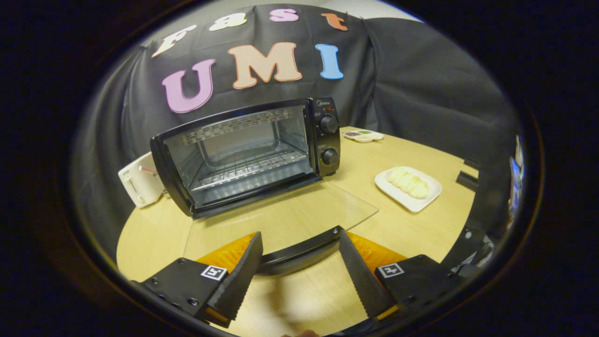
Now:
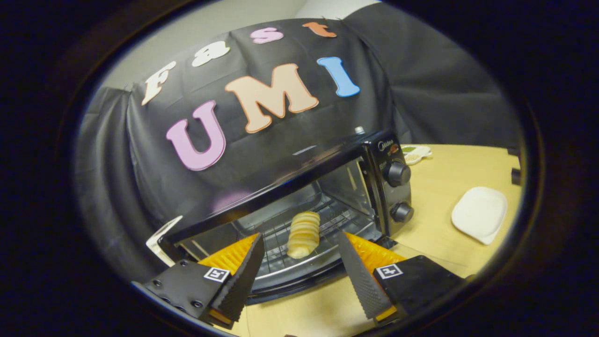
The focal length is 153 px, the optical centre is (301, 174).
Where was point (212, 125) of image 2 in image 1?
[205, 77]
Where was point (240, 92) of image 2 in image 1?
[239, 56]
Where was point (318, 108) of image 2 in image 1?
[300, 82]
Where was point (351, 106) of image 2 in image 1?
[330, 87]
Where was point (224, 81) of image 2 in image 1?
[230, 45]
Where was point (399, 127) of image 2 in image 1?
[370, 116]
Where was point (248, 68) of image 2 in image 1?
[254, 39]
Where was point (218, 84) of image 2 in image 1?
[224, 47]
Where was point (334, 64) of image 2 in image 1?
[330, 51]
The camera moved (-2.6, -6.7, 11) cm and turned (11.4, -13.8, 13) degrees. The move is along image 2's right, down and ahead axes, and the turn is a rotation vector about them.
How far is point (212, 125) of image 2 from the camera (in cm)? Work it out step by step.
Match in image 1: (205, 77)
Lens distortion: too large to triangulate
Depth by eye ≈ 56.2 cm
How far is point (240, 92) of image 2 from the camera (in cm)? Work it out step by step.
Match in image 1: (239, 56)
Lens distortion: too large to triangulate
Depth by eye ≈ 56.0 cm
